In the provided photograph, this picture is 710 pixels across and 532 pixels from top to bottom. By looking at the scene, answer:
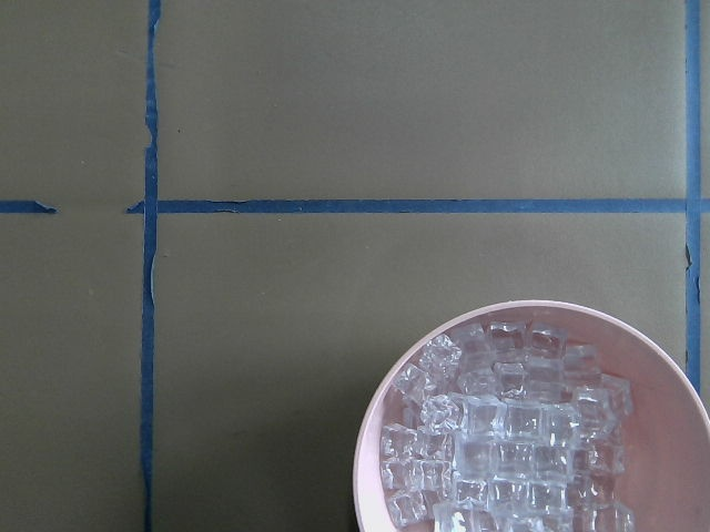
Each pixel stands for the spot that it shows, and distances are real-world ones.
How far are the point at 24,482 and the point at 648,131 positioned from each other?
541 millimetres

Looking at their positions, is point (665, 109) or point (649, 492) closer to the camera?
point (649, 492)

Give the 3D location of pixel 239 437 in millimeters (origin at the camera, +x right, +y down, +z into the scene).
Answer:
(-89, 131, 387)

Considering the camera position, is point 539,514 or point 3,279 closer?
point 539,514

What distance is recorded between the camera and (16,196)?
0.396 metres

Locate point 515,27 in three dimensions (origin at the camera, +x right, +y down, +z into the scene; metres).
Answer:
(0.118, -0.176, 0.380)

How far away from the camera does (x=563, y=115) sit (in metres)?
0.378

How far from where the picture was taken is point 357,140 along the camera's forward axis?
1.263 feet

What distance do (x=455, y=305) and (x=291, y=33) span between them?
0.239 metres

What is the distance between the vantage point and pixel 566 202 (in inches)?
14.88

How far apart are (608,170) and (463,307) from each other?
0.147m

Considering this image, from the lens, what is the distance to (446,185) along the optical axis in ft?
1.253

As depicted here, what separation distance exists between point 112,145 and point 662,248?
1.374ft

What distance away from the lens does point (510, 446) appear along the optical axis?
1.066ft

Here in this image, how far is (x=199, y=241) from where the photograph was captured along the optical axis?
39.0cm

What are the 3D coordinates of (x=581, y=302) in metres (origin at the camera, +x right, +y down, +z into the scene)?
(0.166, 0.028, 0.377)

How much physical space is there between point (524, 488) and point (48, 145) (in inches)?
16.60

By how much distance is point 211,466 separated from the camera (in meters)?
0.388

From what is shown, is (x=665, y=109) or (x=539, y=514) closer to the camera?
(x=539, y=514)

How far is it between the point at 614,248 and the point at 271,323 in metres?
0.259

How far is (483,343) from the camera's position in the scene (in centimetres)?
33.0
